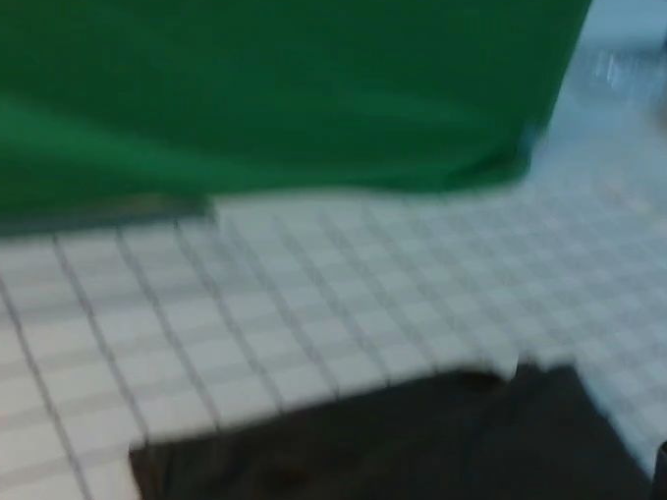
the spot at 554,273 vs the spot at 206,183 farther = The spot at 554,273
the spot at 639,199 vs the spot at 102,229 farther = The spot at 639,199
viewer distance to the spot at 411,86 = 0.799 m
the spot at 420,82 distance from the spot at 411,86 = 0.011 m
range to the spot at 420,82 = 0.801 m
